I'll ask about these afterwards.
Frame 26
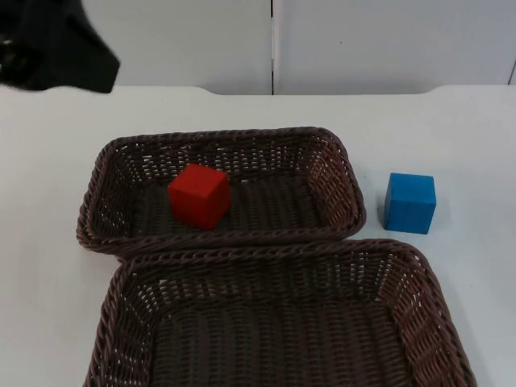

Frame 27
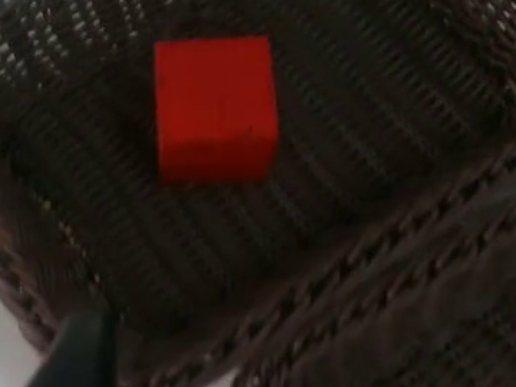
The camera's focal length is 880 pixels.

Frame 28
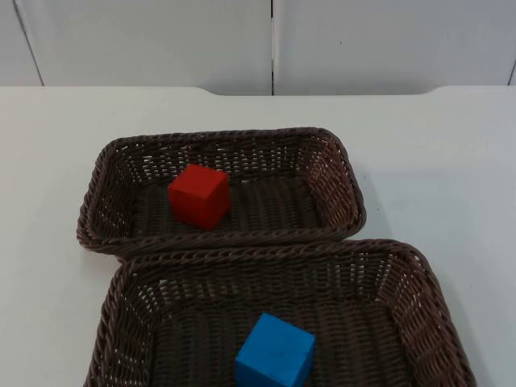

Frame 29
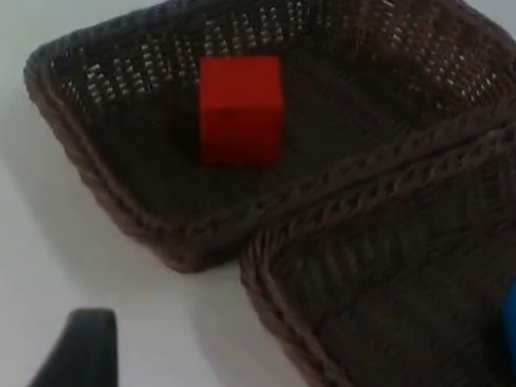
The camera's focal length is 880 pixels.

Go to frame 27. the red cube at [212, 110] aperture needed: 50 millimeters.
